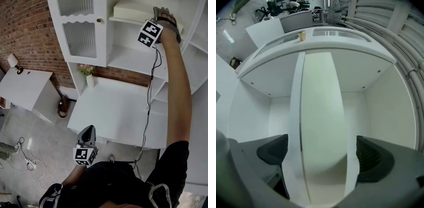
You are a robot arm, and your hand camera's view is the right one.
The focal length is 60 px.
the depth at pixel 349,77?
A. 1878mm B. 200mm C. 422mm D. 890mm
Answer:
B.
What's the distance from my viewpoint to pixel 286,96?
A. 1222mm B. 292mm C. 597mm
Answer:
B.
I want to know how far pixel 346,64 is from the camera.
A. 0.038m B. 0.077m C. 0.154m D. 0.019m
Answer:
C.
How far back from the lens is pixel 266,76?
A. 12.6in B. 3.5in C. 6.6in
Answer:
C.
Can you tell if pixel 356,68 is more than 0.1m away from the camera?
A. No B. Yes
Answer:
B.
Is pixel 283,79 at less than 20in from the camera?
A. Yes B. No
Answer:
A.
